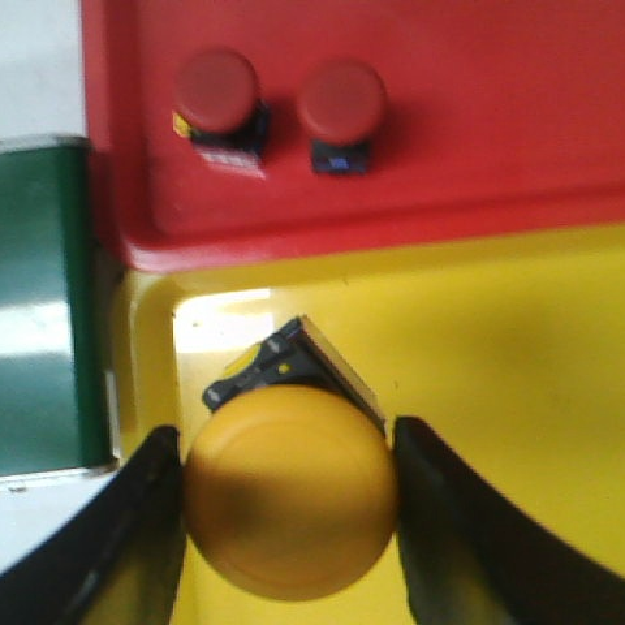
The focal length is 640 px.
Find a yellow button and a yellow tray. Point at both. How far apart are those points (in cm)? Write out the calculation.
Yellow button: at (289, 490), depth ≈ 10.0 cm
Yellow tray: at (547, 391), depth ≈ 33.0 cm
Gap across the image ≈ 13.6 cm
Depth gap = 33.0 - 10.0 = 23.0 cm
Distance = √(gap across the image² + depth gap²) = √(13.6² + 23.0²) = 26.7 cm
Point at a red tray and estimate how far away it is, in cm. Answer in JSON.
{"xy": [521, 117], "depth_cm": 33.8}
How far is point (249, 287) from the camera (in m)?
0.339
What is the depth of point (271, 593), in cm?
10.1
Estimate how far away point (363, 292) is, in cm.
34.1
